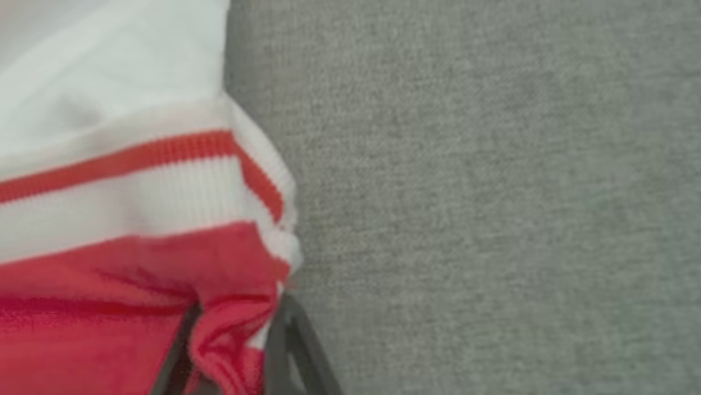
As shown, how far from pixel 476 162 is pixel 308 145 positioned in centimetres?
3.4

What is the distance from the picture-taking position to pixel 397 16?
0.521 feet

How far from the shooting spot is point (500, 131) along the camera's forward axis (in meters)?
0.138

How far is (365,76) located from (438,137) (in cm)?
2.3

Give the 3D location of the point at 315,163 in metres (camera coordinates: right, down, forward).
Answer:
(-0.008, -0.007, 0.134)

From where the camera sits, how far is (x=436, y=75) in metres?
0.147

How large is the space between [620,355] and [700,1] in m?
0.087

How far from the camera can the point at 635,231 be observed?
0.125 meters

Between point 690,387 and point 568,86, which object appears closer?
point 690,387

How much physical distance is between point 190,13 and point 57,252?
5.5cm

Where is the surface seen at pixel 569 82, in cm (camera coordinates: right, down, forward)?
(4.4, -2.3, 14.5)

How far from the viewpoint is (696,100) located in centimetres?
14.1

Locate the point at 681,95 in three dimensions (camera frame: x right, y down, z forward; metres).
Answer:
(0.064, -0.020, 0.142)

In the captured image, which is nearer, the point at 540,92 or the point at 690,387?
the point at 690,387

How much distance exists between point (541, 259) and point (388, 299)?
2.8 centimetres

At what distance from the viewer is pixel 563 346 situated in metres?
0.113

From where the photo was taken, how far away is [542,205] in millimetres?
128

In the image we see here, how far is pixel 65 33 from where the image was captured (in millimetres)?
124

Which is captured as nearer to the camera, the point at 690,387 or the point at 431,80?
the point at 690,387

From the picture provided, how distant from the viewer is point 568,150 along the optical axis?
0.442 feet

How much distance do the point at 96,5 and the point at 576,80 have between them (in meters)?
0.100
